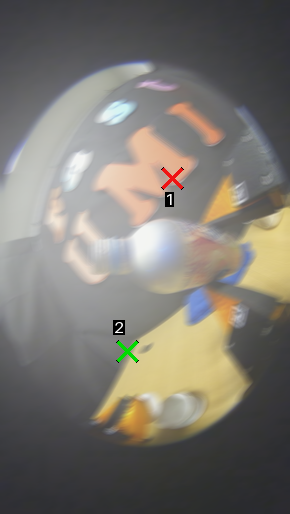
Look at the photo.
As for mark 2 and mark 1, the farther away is mark 2.
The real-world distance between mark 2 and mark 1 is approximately 83.3 centimeters.
